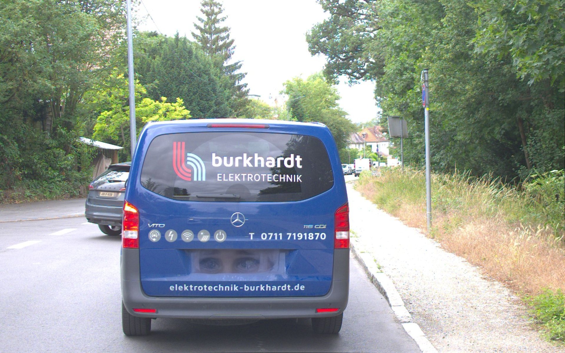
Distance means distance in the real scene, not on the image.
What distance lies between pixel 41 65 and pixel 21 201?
4084 mm

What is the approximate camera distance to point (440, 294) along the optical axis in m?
10.9

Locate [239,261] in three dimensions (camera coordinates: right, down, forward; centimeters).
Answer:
(-31, 66, 762)

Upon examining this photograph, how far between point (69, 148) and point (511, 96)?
54.1 ft

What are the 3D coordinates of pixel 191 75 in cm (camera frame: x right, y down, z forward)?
(-520, -568, 5894)

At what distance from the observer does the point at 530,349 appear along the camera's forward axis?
8.11m

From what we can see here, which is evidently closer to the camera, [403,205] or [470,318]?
[470,318]

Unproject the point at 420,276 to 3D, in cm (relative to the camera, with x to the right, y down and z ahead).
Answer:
(168, 124, 1217)

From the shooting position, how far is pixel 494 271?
12422 millimetres

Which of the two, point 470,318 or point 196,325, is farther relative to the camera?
point 470,318

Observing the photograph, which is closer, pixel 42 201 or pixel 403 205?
pixel 403 205

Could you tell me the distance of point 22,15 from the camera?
29.1 m

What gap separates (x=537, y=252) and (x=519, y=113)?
40.3 feet

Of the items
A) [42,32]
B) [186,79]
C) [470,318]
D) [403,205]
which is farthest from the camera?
[186,79]

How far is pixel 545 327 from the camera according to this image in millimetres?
8975

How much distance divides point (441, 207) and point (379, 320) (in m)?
10.0

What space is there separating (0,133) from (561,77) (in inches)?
762

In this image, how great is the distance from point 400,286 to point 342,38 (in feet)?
221

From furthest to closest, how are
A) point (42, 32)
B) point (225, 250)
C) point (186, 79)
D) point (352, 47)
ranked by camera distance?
point (352, 47) → point (186, 79) → point (42, 32) → point (225, 250)

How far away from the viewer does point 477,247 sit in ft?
48.0

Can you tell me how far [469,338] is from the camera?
861 cm

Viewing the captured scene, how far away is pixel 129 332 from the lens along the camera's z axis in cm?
823

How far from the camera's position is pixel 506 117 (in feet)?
83.7
